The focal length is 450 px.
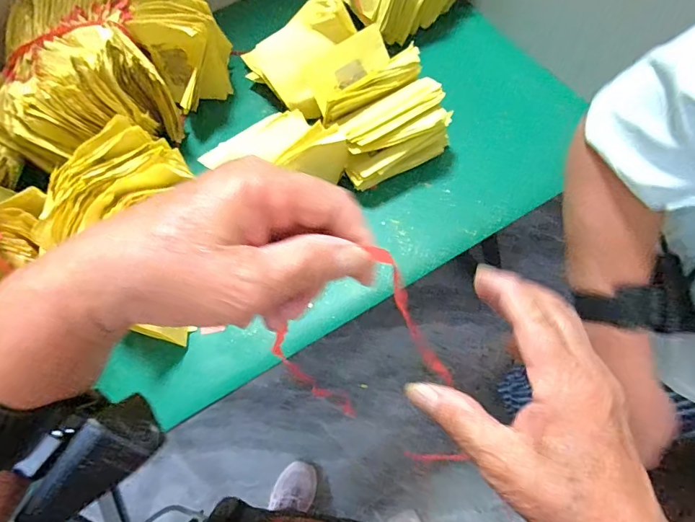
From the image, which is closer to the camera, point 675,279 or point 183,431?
point 675,279

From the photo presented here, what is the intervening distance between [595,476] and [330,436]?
1035 mm

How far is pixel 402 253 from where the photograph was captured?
1.860 feet

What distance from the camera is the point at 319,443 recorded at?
45.55 inches

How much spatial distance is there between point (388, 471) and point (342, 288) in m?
0.781

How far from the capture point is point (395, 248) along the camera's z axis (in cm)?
57.2

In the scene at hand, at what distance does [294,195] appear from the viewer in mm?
188

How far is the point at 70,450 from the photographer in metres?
0.192

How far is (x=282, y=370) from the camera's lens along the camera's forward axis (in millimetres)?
1211

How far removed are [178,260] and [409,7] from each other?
648mm

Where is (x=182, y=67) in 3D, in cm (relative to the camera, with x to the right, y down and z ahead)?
(-23.3, -27.4, 63.0)

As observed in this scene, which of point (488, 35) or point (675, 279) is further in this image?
point (488, 35)

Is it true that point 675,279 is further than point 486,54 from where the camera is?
No

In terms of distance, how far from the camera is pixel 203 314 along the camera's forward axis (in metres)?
0.174

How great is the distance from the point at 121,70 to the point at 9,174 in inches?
8.26

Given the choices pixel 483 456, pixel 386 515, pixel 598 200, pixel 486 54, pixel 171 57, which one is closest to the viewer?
pixel 483 456

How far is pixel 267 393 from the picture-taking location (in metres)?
1.194

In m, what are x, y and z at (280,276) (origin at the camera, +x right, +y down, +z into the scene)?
(-0.027, 0.006, 0.181)

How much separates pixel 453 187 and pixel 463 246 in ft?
0.285

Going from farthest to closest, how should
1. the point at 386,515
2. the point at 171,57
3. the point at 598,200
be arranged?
the point at 386,515
the point at 171,57
the point at 598,200

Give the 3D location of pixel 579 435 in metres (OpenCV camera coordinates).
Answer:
(0.106, 0.079, 0.203)

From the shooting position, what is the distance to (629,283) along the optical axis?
1.190 feet

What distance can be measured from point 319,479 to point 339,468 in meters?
0.058
